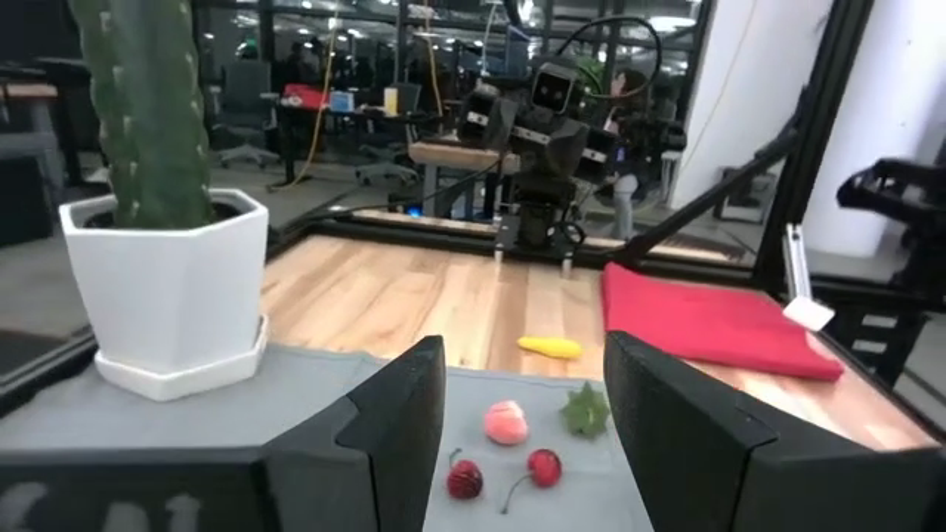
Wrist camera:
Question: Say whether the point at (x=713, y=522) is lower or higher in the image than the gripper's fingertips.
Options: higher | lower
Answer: lower

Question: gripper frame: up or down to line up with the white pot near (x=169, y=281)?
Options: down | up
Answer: down

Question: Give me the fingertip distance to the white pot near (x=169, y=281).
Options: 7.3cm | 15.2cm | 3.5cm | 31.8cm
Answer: 31.8cm

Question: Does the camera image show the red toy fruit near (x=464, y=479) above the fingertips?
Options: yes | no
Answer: no

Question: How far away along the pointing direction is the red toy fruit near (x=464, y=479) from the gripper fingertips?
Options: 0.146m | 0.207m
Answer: 0.146m

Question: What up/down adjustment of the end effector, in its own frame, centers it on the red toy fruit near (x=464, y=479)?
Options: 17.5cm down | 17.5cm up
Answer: 17.5cm down

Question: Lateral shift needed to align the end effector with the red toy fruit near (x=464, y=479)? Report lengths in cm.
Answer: 1.9cm left

